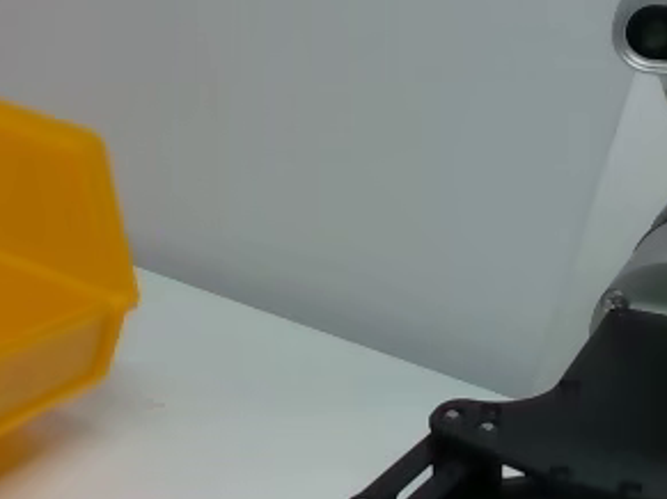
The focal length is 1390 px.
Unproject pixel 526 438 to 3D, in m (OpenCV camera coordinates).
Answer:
(0.049, 0.049, 0.365)

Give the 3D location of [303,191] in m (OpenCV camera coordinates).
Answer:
(-0.019, -0.037, 0.874)

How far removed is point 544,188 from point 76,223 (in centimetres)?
36.9

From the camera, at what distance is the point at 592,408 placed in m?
0.378

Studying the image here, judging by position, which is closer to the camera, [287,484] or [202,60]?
[287,484]

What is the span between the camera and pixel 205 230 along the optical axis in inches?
34.95

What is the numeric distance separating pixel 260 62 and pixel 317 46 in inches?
1.48

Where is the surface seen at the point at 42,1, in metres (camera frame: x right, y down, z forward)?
(-0.186, -0.160, 0.882)

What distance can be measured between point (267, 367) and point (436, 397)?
10.2cm

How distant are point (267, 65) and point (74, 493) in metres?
0.408

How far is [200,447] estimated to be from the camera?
0.604 meters

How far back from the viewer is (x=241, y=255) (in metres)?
0.886

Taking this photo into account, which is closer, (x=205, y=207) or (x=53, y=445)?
(x=53, y=445)

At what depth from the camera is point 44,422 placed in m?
0.578

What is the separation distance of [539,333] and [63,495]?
416 millimetres

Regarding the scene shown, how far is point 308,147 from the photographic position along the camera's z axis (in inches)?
34.23

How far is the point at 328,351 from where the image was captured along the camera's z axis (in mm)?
808

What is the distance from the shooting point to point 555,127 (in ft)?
2.767

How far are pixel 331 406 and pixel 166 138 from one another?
0.829 feet

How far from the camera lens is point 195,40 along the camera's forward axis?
2.858ft

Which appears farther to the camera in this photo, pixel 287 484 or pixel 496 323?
pixel 496 323
